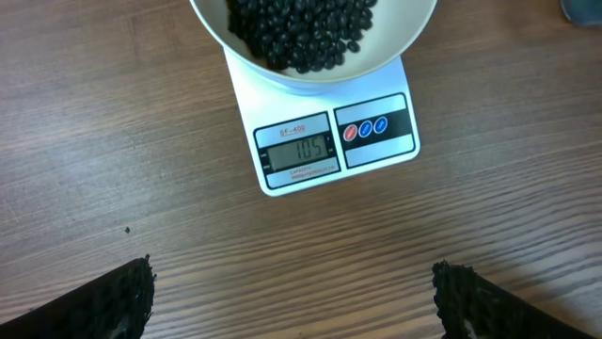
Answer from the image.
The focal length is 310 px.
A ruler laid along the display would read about five centimetres.
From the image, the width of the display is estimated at two centimetres.
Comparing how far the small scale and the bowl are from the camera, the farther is the small scale.
